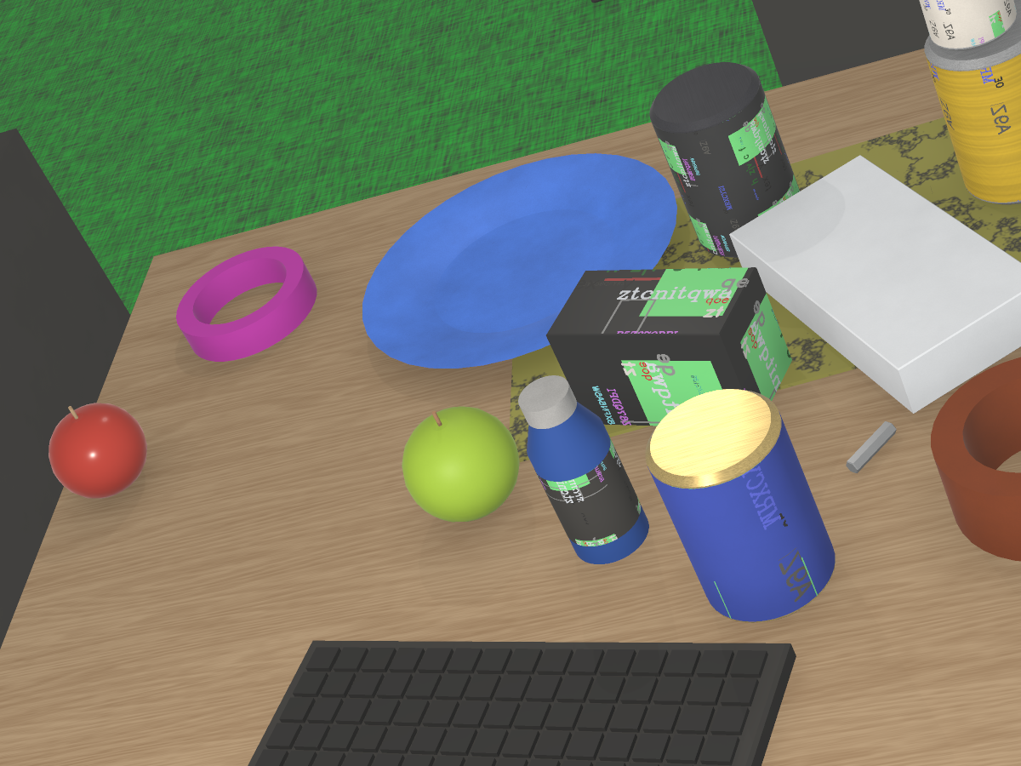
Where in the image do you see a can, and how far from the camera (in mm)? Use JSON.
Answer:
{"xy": [741, 505], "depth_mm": 1095}

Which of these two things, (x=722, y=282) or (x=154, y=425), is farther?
(x=154, y=425)

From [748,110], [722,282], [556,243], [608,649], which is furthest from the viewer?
[556,243]

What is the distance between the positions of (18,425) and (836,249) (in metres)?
0.630

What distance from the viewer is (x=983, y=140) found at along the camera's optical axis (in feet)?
4.319

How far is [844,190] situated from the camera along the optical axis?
136.4cm

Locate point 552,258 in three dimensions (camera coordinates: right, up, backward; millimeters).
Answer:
(29, 87, -1489)

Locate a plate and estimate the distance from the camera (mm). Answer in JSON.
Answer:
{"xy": [513, 258], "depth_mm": 1507}

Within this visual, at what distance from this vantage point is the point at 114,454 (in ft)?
4.736

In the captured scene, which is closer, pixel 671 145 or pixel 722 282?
pixel 722 282

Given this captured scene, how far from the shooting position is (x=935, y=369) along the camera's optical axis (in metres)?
1.221

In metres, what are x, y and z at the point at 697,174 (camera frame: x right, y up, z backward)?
(0.120, 0.133, -1.372)

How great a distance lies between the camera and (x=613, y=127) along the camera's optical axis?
3.032 m

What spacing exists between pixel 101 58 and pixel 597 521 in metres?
2.879

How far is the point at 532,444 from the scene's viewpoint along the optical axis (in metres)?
1.198

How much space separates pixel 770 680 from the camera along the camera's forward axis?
1.097 meters

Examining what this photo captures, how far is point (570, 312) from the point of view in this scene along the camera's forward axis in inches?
51.24

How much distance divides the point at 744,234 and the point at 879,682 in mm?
375

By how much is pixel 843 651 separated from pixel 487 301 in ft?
1.492
